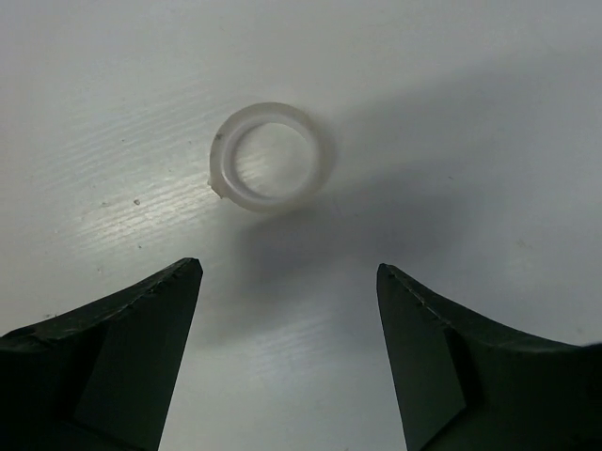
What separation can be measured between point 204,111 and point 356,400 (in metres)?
0.17

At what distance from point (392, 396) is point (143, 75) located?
0.689 ft

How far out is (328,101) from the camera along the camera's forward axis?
179 mm

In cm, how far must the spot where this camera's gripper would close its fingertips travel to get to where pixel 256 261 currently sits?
4.4

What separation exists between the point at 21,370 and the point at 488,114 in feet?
0.66

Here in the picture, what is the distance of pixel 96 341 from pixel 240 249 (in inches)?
4.44

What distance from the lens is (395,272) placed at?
0.423 feet

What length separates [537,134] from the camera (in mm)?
183

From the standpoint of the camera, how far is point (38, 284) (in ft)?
0.62

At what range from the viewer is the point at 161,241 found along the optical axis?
18.7 cm

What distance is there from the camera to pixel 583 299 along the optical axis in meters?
0.20

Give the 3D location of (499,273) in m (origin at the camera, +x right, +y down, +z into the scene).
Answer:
(0.105, 0.024, 0.193)

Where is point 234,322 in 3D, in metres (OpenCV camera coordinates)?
(-0.035, 0.049, 0.194)

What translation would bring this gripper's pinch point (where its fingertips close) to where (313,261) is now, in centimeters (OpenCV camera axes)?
(1.3, 0.0, 4.1)

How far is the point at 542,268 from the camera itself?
0.19 m

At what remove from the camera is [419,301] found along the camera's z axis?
100mm

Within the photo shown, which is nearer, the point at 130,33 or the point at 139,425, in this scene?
the point at 139,425

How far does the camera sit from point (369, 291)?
0.634ft

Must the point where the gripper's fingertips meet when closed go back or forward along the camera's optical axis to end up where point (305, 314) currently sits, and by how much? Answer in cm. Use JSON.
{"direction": "forward", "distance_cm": 4.5}

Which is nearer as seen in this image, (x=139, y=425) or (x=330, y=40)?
(x=139, y=425)

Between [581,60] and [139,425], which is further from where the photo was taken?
[581,60]

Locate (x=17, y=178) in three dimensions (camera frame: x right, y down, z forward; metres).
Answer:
(-0.141, -0.025, 0.181)

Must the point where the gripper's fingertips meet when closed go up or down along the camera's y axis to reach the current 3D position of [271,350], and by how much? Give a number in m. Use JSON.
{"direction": "down", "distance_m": 0.049}

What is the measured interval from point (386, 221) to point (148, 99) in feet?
0.43

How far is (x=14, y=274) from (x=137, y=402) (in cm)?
14.0
